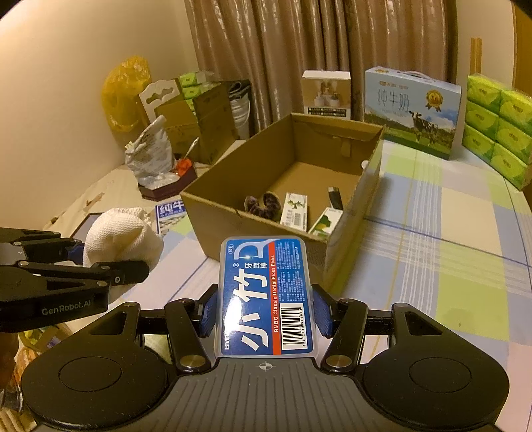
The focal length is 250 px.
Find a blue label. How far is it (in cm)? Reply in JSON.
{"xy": [265, 299], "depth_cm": 12.1}
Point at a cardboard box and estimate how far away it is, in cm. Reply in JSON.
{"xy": [416, 107], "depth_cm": 50.9}
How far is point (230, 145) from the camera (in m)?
1.502
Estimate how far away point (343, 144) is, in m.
0.487
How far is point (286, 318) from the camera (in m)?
0.114
